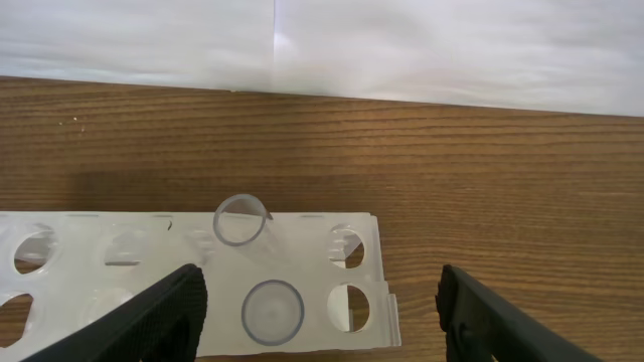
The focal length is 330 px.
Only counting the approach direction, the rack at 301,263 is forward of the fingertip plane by 1.3 in.
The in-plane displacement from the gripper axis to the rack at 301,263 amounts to 0.4 in to the left and 0.8 in down.
